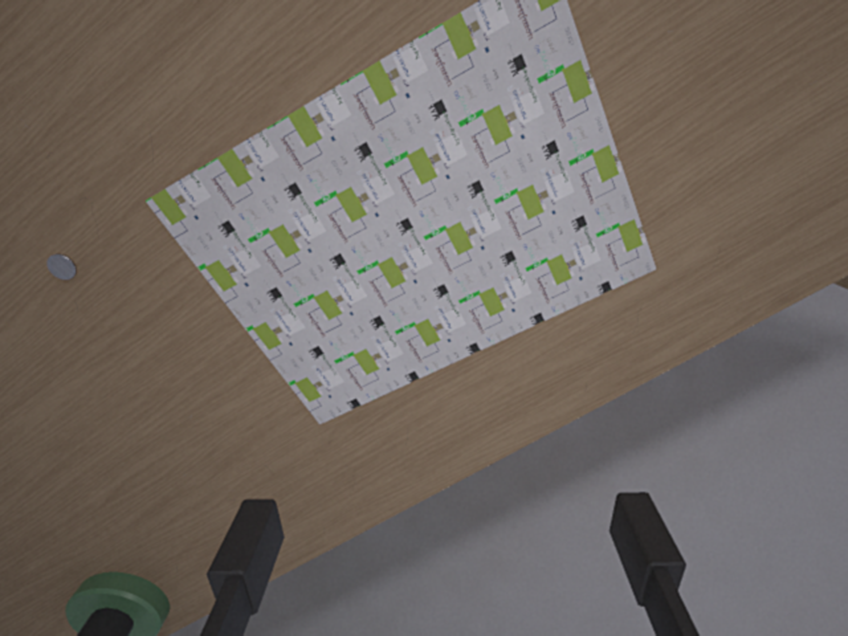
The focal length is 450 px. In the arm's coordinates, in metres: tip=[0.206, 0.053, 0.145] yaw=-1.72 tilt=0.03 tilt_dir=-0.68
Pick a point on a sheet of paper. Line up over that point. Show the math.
Sheet of paper: at (418, 208)
Where the gripper would land: (438, 266)
Gap right in the image ~ -0.013 m
Gap up in the image ~ 0.042 m
Image right, in the arm's axes = (cos(yaw), sin(yaw)) = (cos(-1.72), sin(-1.72)) = (-0.149, -0.989)
Image up, in the arm's axes = (-sin(yaw), cos(yaw)) = (0.989, -0.149)
Move = gap right * image right + gap up * image up = -0.013 * (-0.149, -0.989) + 0.042 * (0.989, -0.149) = (0.043, 0.007) m
Target = tip + move = (0.206, 0.053) + (0.043, 0.007) = (0.249, 0.060) m
Distance to move = sqrt(0.043**2 + 0.007**2) = 0.044 m
Lined up before moving (within 0.02 m)? 0.044 >= 0.02, so no
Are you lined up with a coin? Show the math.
Coin: at (61, 266)
Where the gripper would land: (438, 266)
Gap right in the image ~ -0.267 m
Gap up in the image ~ 0.006 m
Image right, in the arm's axes = (cos(yaw), sin(yaw)) = (cos(-1.72), sin(-1.72)) = (-0.149, -0.989)
Image up, in the arm's axes = (-sin(yaw), cos(yaw)) = (0.989, -0.149)
Move = gap right * image right + gap up * image up = -0.267 * (-0.149, -0.989) + 0.006 * (0.989, -0.149) = (0.046, 0.263) m
Target = tip + move = (0.206, 0.053) + (0.046, 0.263) = (0.252, 0.316) m
Distance to move = sqrt(0.046**2 + 0.263**2) = 0.267 m
Lined up (within 0.02 m)? 0.267 >= 0.02, so no
